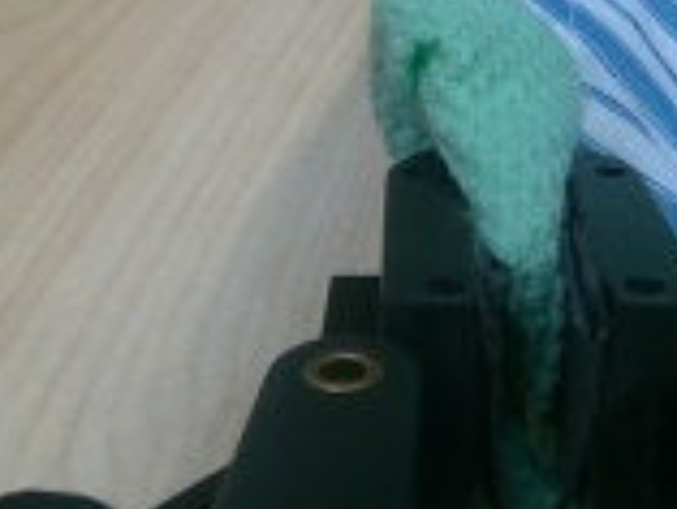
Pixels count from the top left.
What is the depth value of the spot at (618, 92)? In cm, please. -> approx. 11.6 cm
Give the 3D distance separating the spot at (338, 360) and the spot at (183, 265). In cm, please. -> approx. 10.4 cm
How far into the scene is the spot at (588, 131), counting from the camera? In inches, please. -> approx. 4.4 in
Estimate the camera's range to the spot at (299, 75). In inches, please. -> approx. 7.4 in
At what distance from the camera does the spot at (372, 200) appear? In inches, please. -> approx. 7.0 in
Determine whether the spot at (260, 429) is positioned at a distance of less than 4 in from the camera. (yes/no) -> yes
